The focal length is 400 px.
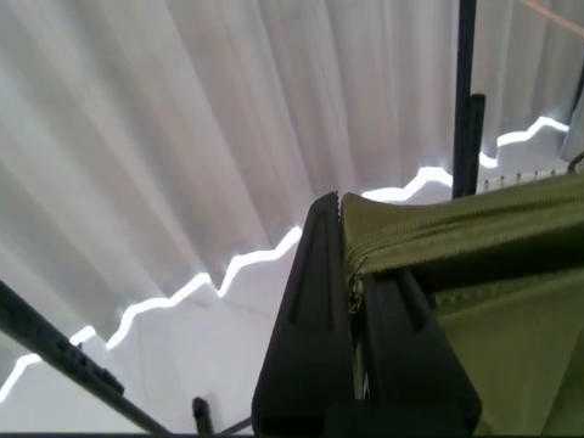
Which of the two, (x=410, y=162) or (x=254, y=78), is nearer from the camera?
(x=254, y=78)

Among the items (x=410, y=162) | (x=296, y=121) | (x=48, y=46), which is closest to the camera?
(x=48, y=46)

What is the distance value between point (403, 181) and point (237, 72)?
80.3cm

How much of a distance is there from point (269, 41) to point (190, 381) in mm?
1021

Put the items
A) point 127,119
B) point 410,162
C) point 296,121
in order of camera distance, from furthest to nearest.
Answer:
point 410,162 > point 296,121 > point 127,119

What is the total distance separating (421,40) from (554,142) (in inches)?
32.04

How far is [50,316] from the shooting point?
129.4cm

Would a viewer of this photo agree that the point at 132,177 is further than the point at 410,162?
No

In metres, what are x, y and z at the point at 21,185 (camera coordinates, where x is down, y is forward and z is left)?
(-0.089, 1.066, 0.715)

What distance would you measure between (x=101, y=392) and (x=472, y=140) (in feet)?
2.445

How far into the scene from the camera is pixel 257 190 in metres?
1.335

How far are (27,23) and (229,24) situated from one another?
1.470 ft

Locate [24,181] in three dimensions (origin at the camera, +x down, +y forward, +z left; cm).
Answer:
(-9.8, 106.2, 70.3)

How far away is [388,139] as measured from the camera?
1.411 meters

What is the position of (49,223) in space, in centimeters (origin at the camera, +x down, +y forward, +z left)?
(1.2, 115.4, 69.5)

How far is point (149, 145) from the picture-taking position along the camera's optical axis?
44.28 inches

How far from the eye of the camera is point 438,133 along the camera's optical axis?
1.482 m

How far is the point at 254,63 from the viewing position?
1095 mm

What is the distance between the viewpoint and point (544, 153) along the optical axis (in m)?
1.569

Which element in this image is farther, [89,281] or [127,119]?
[89,281]

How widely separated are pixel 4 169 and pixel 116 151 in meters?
0.270

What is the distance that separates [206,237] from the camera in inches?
54.00

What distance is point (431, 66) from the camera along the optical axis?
130.7 cm
